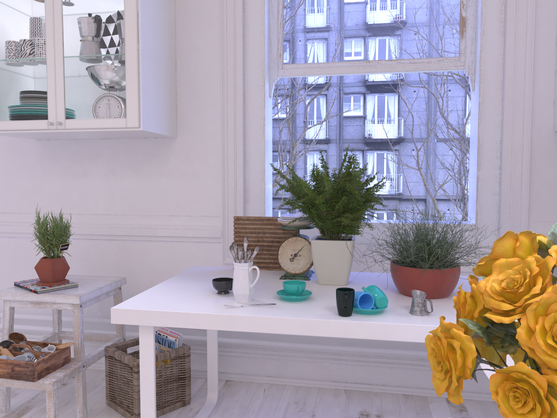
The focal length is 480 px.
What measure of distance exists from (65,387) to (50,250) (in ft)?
2.43

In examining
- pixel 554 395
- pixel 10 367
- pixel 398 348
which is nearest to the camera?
pixel 554 395

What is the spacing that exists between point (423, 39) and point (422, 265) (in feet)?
4.34

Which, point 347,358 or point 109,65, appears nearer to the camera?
point 109,65

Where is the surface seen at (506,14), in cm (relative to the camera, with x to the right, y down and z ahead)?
(103, -88, 218)

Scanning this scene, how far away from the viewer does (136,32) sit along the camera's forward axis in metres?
2.09

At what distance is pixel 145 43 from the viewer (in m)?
2.14

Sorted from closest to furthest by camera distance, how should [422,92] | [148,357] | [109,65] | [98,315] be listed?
[148,357]
[109,65]
[98,315]
[422,92]

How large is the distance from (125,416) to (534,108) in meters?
2.26

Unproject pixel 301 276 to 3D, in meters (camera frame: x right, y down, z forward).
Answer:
(0.09, 0.27, 1.94)

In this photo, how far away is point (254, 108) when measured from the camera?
245 cm

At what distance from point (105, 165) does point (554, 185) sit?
2219mm

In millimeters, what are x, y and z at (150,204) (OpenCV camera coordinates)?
(-675, -22, 2551)

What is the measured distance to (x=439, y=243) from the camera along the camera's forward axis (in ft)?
5.77

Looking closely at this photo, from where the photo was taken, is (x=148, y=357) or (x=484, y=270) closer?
(x=484, y=270)

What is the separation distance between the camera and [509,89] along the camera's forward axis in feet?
7.19

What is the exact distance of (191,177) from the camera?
8.21ft

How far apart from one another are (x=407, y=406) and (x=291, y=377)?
22.6 inches

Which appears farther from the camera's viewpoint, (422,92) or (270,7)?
(422,92)

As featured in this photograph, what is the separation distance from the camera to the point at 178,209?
2525 mm

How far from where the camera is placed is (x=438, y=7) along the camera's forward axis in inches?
93.1

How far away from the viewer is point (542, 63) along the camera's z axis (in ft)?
7.09

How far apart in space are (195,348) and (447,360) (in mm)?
2259
